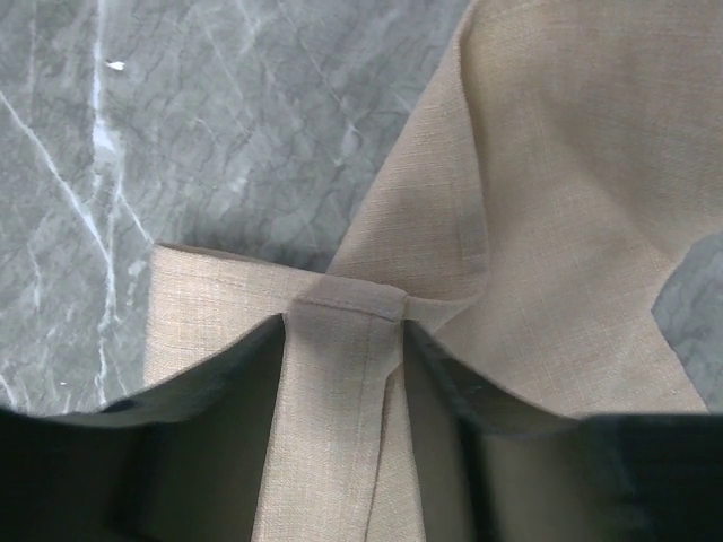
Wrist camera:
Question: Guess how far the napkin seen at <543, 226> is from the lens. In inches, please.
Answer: About 6.7 inches.

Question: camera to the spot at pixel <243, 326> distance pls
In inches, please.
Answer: It's roughly 6.4 inches from the lens.

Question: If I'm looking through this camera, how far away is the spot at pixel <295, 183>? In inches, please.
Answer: 7.1 inches from the camera.

